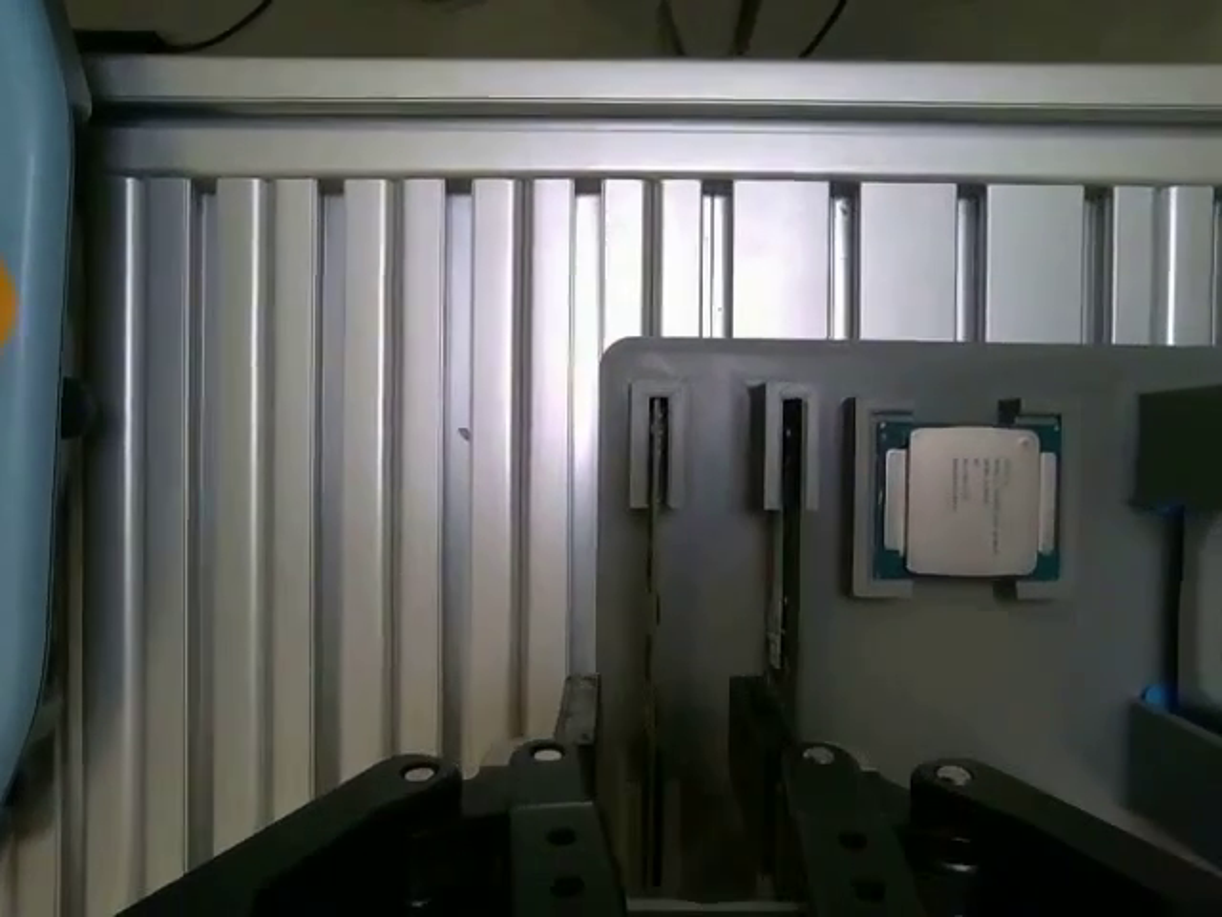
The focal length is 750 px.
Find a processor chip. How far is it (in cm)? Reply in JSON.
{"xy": [974, 476], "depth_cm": 21.1}
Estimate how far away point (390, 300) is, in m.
0.237
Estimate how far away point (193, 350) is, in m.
0.237
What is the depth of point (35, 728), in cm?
21.0
